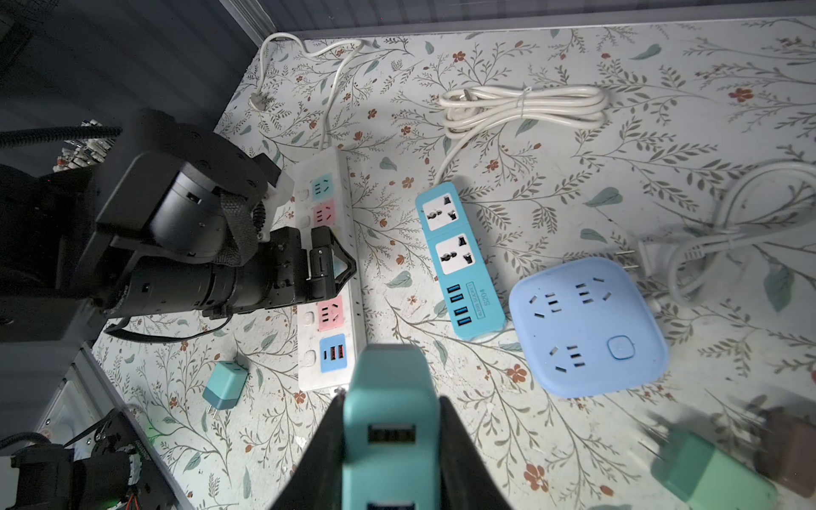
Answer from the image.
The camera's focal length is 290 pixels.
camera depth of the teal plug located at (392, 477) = 7.3 cm.
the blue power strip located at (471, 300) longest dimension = 15.7 cm.
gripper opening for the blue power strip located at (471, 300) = 4.8 cm.
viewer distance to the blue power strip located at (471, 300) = 27.5 cm.
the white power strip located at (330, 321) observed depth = 33.1 cm.
